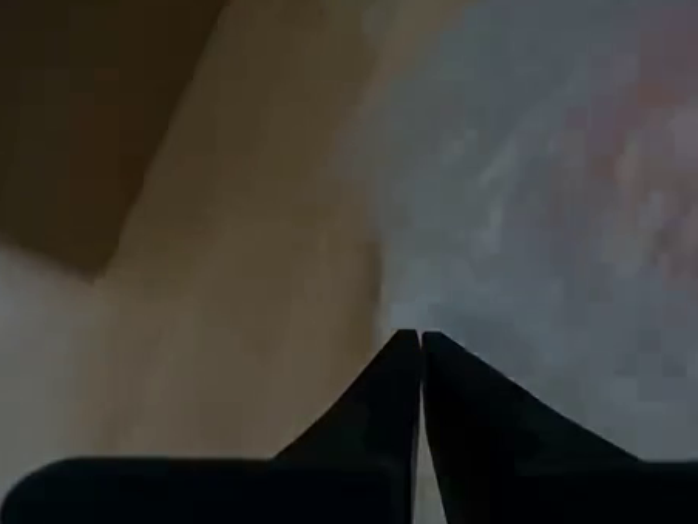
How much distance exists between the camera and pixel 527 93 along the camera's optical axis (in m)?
0.195

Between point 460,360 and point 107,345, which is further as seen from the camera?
point 107,345

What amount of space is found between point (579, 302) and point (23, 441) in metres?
0.191

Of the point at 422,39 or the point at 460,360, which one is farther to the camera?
the point at 422,39

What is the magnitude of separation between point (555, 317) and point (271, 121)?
131mm

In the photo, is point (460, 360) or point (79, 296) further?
point (79, 296)

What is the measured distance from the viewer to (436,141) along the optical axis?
0.192 metres

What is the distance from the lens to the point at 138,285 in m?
0.185

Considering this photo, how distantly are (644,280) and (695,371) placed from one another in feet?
0.107

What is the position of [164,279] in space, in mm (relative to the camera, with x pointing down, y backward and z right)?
(6, -185, -67)

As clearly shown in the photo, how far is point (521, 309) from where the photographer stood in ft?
0.547

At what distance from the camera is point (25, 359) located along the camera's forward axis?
0.178 meters

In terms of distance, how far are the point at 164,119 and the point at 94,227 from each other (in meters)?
0.051

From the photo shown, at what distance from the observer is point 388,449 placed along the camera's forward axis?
5.8 cm

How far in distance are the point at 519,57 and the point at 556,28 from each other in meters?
0.022

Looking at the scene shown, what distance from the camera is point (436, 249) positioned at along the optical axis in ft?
0.582

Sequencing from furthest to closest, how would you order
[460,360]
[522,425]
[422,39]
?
[422,39] → [460,360] → [522,425]

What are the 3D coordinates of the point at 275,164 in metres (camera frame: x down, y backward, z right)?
(-0.038, -0.197, -0.028)

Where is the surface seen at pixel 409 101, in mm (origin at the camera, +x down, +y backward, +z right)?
(-64, -199, 25)

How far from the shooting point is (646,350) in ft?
0.517

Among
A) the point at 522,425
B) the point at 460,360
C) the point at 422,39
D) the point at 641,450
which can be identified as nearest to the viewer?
the point at 522,425

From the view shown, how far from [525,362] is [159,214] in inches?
5.66

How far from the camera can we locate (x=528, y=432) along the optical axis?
0.062m
